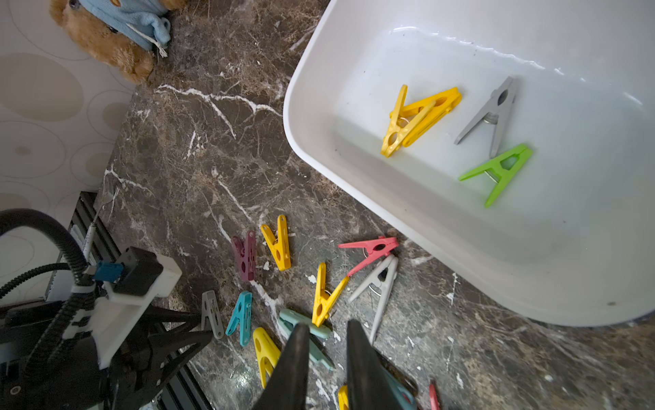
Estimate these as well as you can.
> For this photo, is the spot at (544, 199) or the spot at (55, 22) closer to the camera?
The spot at (544, 199)
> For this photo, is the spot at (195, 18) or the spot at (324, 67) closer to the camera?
The spot at (324, 67)
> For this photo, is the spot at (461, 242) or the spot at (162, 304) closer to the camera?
The spot at (461, 242)
